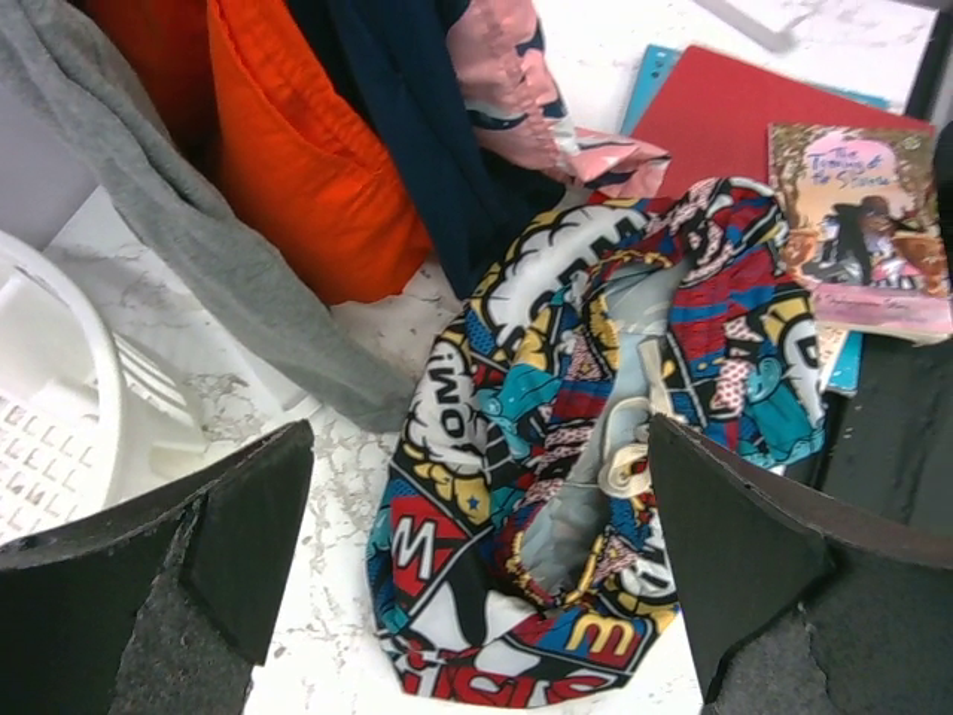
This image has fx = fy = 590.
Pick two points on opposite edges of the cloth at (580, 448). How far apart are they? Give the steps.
Actual span ≈ 41.8 cm
Endpoints: (397, 670), (779, 208)
Span in the image = √((779 - 397)² + (670 - 208)²) = 599 px
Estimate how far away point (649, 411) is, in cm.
43.3
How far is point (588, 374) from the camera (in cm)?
42.2
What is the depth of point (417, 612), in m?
0.36
